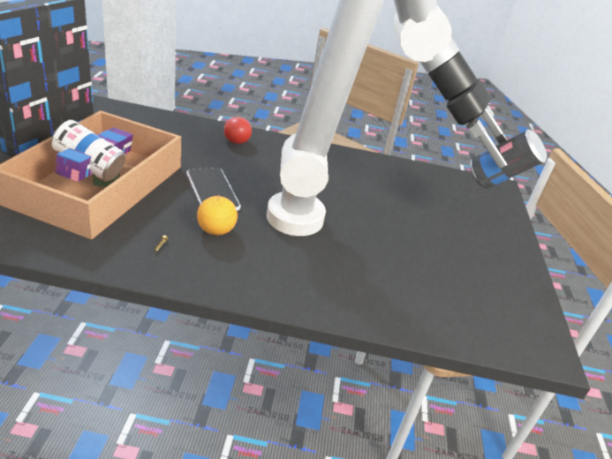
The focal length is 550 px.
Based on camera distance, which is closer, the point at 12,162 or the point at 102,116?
the point at 12,162

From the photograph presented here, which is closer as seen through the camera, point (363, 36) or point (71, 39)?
point (363, 36)

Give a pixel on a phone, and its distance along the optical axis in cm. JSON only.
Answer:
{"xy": [211, 184], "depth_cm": 114.7}

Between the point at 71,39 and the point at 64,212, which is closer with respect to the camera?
the point at 64,212

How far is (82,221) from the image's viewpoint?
948 millimetres

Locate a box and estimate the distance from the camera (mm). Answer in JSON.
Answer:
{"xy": [36, 66], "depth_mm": 1065}

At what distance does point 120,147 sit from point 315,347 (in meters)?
1.07

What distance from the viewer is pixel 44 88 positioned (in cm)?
110.3

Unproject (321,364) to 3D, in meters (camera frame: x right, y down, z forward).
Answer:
(0.054, 0.456, 1.863)

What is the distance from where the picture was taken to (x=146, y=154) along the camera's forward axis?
1206mm

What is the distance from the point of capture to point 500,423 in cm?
177.9

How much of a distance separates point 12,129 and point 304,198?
596 mm

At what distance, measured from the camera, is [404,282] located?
39.39 inches

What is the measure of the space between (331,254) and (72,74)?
668mm

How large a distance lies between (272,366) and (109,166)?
1026mm

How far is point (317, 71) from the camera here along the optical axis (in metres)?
0.92

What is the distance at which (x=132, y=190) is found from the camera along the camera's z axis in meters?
1.04

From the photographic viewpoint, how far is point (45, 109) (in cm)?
112.5

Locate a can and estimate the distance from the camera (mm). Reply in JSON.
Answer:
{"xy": [91, 146], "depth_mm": 1009}

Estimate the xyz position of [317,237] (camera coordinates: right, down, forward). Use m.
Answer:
(0.022, 0.015, 1.070)
